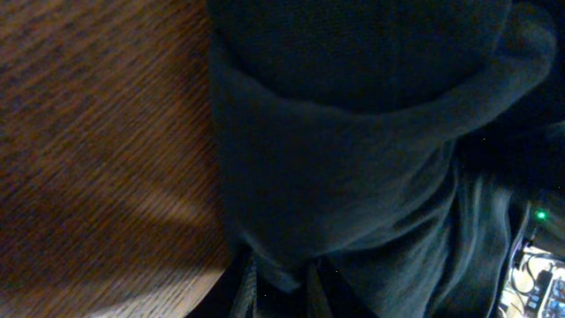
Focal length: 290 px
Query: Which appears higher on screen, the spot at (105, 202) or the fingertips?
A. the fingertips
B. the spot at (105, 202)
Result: B
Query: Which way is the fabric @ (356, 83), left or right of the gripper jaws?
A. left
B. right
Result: B
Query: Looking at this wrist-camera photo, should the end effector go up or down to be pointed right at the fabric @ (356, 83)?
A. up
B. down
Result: A
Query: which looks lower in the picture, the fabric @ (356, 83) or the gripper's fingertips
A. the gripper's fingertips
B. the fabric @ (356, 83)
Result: A
